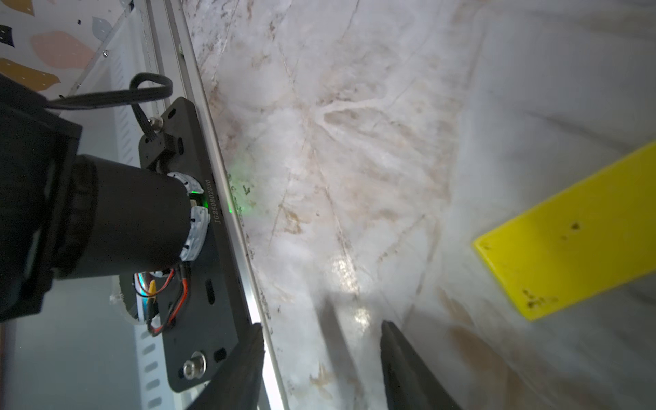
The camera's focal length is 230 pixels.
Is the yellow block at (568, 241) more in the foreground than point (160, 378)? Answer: yep
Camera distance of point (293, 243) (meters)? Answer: 0.136
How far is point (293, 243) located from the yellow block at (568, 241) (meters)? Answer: 0.116
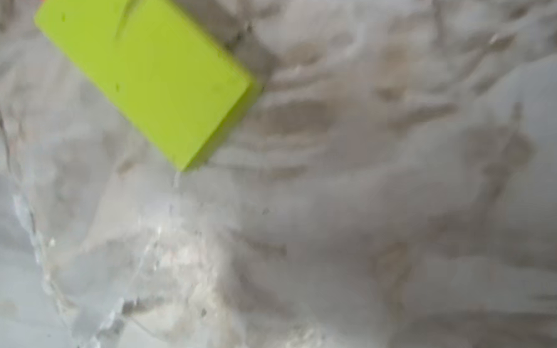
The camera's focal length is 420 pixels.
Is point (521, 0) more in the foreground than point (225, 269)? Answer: yep
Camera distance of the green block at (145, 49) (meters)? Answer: 0.112
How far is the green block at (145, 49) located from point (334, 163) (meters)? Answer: 0.059
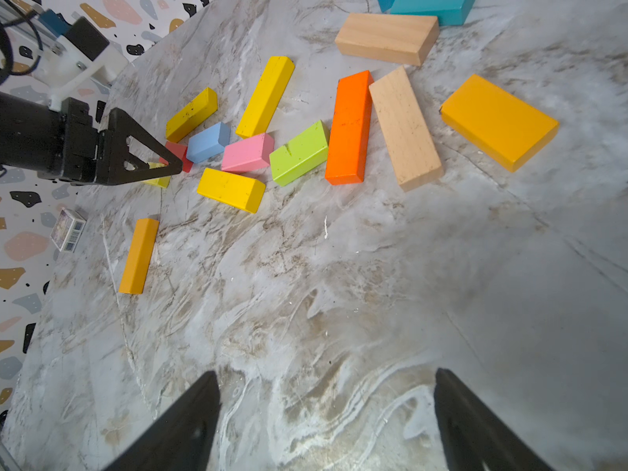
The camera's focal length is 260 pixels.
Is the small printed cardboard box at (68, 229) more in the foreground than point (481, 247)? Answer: nope
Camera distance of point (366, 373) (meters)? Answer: 0.172
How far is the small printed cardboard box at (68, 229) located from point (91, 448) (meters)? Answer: 0.349
